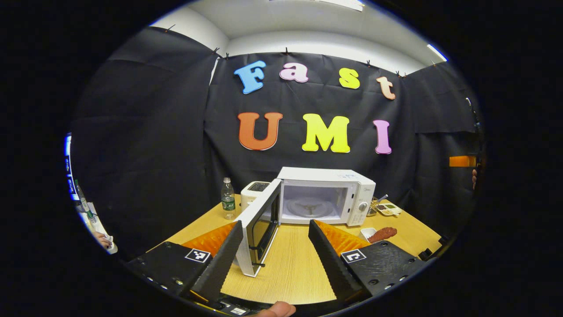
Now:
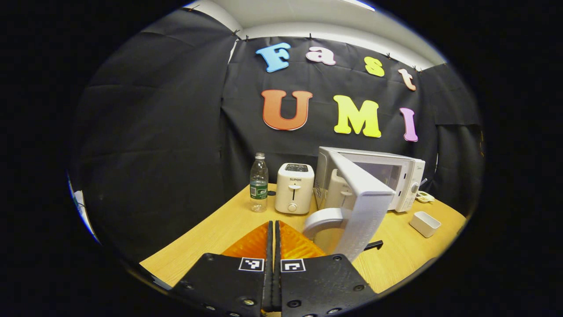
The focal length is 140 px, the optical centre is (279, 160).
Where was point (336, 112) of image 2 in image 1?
[305, 131]
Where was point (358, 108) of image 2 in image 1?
[327, 125]
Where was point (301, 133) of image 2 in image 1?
[273, 152]
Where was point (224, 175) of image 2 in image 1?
[209, 187]
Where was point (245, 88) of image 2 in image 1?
[224, 111]
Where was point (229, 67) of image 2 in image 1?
[210, 89]
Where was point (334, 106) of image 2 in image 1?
[303, 125]
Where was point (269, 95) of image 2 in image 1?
[244, 118]
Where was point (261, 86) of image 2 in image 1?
[238, 108]
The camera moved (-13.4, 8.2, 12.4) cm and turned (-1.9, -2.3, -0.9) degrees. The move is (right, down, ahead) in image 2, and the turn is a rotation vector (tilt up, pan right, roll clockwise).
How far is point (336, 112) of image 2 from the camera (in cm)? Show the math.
In image 1: (305, 131)
Lens distortion: too large to triangulate
Depth by eye ≈ 74.5 cm
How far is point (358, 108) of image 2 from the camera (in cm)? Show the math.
In image 1: (327, 125)
Lens distortion: too large to triangulate
Depth by eye ≈ 72.8 cm
